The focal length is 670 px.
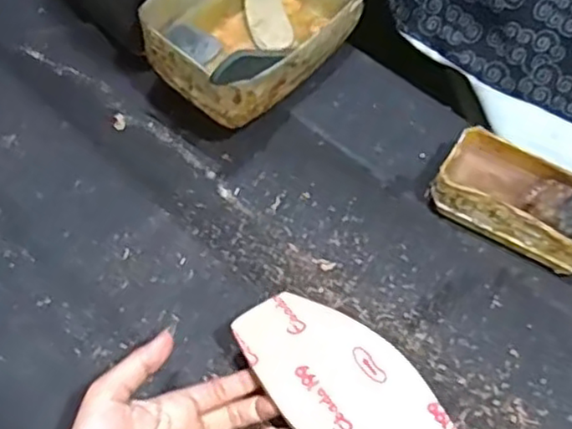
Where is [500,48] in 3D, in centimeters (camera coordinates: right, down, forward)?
(20.0, -15.5, 62.1)

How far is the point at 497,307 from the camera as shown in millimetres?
504

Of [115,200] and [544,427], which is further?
[115,200]

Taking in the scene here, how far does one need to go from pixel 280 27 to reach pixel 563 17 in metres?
0.25

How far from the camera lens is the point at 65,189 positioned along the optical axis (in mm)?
523

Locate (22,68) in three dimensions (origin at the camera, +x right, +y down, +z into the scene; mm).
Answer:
(-246, -137, 621)

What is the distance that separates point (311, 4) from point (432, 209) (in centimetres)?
23.3

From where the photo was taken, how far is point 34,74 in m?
0.62

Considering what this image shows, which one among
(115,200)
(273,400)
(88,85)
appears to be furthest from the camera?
(88,85)

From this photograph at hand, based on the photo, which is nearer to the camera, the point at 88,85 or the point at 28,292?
the point at 28,292

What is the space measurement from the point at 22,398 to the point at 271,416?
0.16 m

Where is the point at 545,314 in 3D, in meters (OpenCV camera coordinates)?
(0.190, 0.073, 0.495)

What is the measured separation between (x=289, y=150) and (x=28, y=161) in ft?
0.70

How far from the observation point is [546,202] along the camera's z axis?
0.50 m

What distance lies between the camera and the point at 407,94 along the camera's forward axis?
1.931 feet

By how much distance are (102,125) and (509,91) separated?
0.38m

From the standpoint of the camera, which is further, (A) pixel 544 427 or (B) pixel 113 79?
(B) pixel 113 79

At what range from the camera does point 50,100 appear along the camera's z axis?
0.60 meters

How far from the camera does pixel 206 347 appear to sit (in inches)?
18.31

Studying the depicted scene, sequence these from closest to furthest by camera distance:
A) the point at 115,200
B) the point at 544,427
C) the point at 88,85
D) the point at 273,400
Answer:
the point at 273,400, the point at 544,427, the point at 115,200, the point at 88,85

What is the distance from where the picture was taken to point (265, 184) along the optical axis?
1.871ft

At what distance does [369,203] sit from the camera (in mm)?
544

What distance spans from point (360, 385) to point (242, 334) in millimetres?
80
